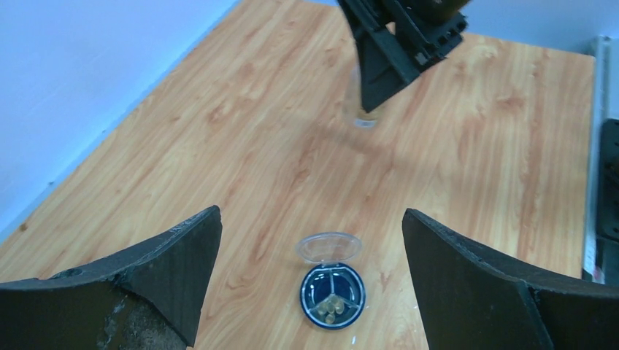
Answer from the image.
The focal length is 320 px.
The lateral shift required before the jaws line up with the dish located at column 333, row 295 is 2.3cm to the right.
The approach-axis offset between the TCP and the dish located at column 333, row 295 is 4.1cm.
